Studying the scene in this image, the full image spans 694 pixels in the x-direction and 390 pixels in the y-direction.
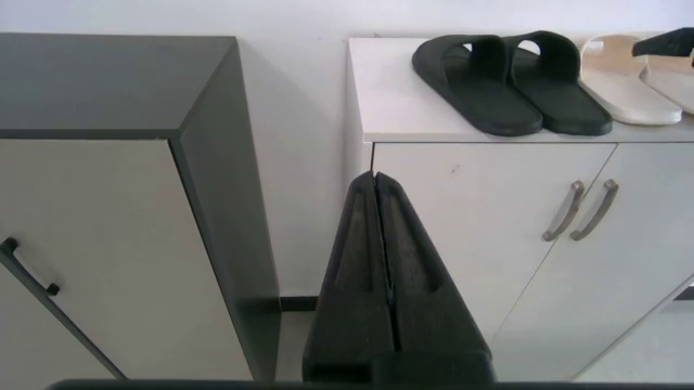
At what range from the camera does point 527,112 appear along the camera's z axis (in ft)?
1.212

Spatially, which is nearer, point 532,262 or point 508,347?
point 532,262

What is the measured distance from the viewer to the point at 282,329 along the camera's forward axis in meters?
1.055

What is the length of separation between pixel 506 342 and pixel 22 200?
2.705 ft

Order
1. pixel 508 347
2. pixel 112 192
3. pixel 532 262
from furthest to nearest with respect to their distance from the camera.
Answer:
pixel 508 347, pixel 532 262, pixel 112 192

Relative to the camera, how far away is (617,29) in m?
0.584

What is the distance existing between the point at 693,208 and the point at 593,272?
0.524 ft

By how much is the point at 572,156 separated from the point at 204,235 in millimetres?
448

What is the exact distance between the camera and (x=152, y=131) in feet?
1.172

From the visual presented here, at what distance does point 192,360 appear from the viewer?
0.688 meters

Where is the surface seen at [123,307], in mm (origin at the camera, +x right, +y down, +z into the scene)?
(-348, 168, 553)

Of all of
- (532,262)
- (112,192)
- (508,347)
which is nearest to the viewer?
(112,192)

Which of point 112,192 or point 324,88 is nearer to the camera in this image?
point 112,192

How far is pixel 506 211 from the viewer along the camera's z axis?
45.4cm

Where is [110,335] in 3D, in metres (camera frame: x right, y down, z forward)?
(-0.407, 0.234, 0.609)

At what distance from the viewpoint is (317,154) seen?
73.5 centimetres

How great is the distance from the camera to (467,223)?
466 mm

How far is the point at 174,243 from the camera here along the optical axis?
0.461 m

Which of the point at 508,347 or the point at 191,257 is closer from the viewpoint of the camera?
the point at 191,257

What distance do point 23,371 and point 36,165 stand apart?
553mm

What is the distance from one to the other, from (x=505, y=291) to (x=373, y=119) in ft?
1.271

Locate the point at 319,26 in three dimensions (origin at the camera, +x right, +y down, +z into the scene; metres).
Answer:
(-0.042, -0.281, 0.571)

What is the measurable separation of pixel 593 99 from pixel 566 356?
2.134 feet
